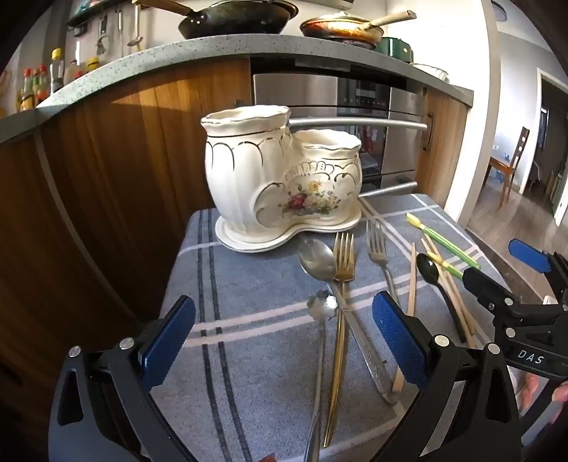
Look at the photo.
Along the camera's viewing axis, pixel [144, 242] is 43.8 centimetres out.
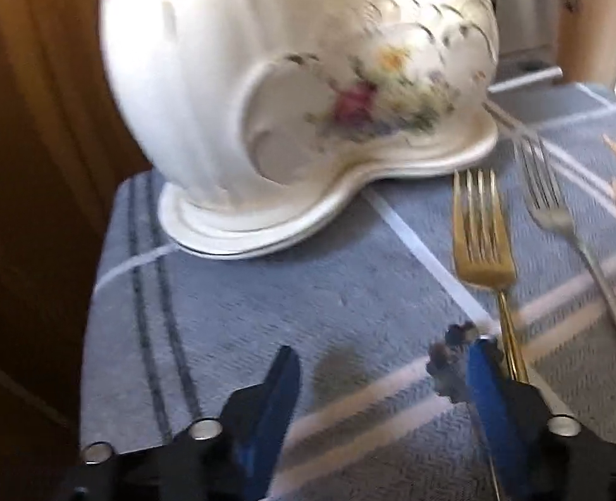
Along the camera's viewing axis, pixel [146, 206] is 22.9 centimetres out.
